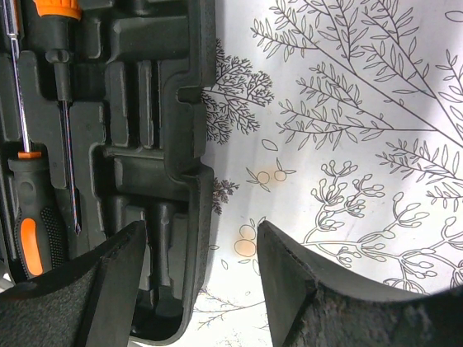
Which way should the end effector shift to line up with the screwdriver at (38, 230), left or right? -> Confirmed: left.
